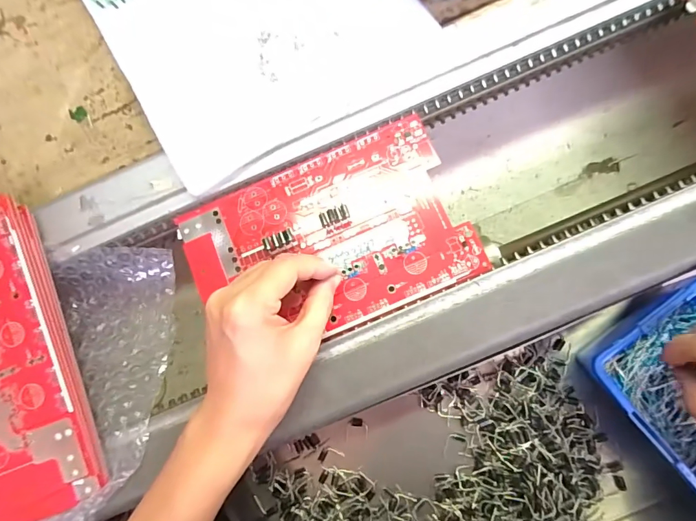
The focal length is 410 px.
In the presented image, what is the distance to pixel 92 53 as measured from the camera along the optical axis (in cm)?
33.1

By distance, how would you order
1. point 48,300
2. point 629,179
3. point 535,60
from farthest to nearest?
point 629,179, point 535,60, point 48,300

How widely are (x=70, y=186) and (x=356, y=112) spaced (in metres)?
0.230

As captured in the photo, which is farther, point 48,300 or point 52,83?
point 52,83

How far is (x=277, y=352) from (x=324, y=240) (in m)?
0.102

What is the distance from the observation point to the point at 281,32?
1.015 ft

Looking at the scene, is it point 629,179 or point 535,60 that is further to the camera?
point 629,179

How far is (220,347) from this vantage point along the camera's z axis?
0.764 ft

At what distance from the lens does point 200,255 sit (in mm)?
309

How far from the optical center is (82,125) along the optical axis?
32.8 cm

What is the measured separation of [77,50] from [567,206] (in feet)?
1.463

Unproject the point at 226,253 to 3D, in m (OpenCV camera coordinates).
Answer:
(-0.091, -0.006, 0.307)

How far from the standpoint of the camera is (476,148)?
0.409 metres

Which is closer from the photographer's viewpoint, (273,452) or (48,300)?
(48,300)

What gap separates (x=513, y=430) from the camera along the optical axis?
303 millimetres

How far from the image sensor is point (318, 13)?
12.14 inches

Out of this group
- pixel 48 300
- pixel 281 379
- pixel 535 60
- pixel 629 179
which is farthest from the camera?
pixel 629 179

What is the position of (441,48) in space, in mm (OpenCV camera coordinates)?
(68, -155, 303)

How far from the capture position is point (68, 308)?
0.319m

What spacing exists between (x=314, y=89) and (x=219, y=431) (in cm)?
23.9

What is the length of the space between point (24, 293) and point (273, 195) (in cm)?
17.9

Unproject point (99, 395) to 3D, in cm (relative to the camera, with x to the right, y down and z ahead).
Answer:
(-17.7, 9.6, 29.4)

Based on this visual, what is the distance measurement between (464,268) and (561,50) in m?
0.184
